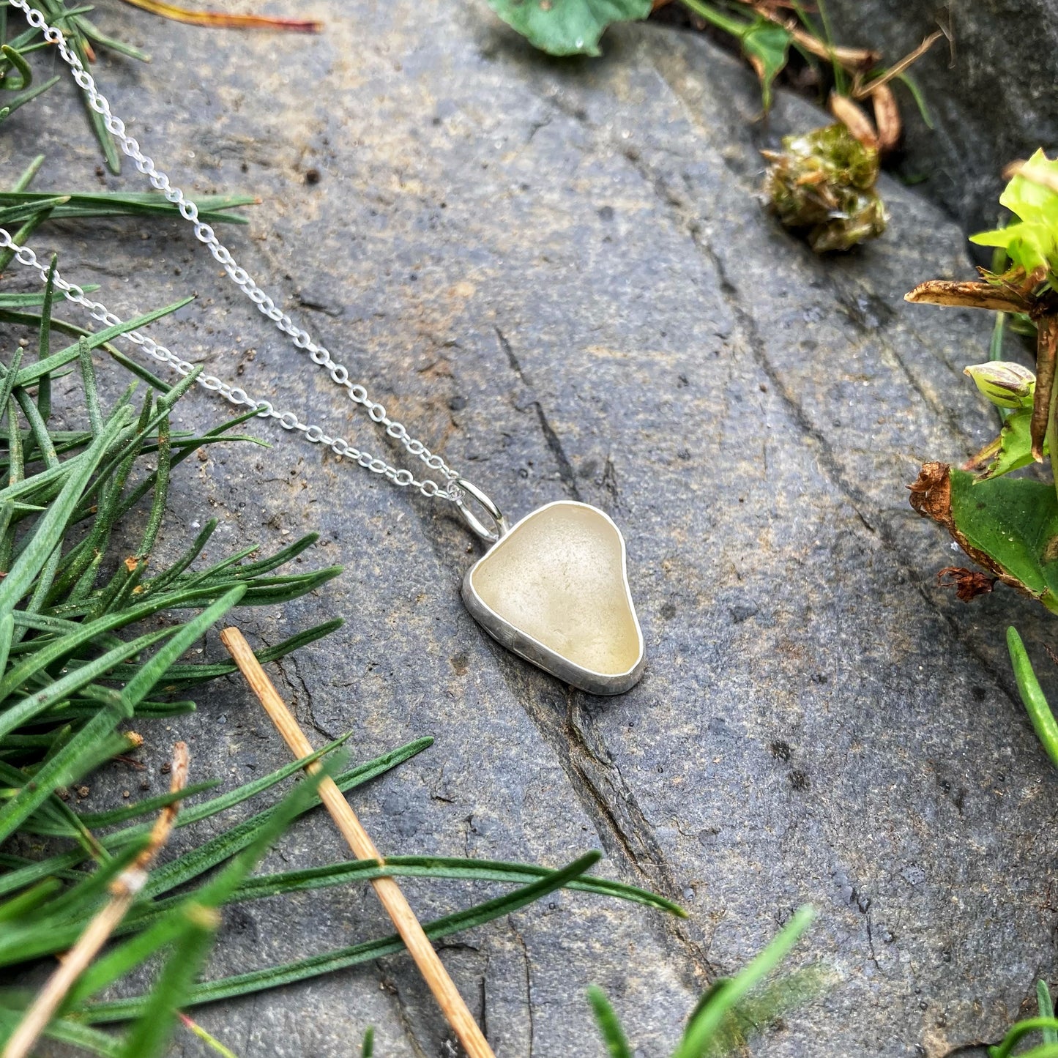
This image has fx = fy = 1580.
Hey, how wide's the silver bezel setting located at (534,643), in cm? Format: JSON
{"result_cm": 1.7}

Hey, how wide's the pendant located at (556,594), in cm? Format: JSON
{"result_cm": 1.4}

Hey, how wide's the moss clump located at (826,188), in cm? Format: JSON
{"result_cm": 1.3}

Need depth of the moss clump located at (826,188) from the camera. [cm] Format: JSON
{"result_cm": 15.5}

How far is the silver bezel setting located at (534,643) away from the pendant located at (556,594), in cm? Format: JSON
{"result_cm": 0.6}

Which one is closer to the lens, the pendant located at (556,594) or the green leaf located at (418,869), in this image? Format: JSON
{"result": "green leaf"}

